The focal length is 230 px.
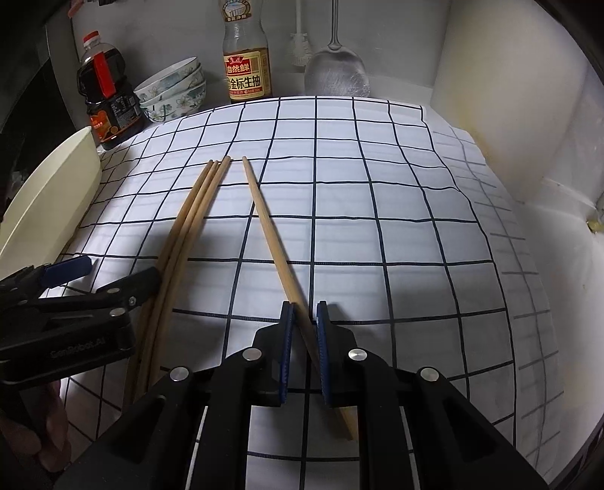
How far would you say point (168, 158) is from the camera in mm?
230

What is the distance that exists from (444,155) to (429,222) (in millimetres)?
130

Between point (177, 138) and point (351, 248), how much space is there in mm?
266

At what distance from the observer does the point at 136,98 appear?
0.273 metres

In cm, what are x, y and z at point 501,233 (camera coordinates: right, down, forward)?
(18.5, -2.3, 15.7)

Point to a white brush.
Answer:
(300, 41)

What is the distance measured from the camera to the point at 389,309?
5.06 inches

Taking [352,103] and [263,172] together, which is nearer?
[263,172]

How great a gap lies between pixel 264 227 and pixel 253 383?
0.380ft

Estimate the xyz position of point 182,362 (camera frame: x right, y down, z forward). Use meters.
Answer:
(-0.070, 0.062, 0.113)

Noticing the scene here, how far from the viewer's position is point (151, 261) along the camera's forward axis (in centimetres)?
15.2

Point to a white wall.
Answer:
[509,113]

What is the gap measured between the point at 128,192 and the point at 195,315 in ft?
0.616

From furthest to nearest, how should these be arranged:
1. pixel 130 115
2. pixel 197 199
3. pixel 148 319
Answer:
pixel 130 115, pixel 197 199, pixel 148 319

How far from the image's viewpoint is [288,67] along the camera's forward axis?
0.294 metres

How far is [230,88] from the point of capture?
262mm

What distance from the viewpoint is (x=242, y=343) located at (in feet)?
0.396

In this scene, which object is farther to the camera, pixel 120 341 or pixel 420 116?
pixel 420 116

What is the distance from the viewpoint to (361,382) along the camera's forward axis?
65 millimetres
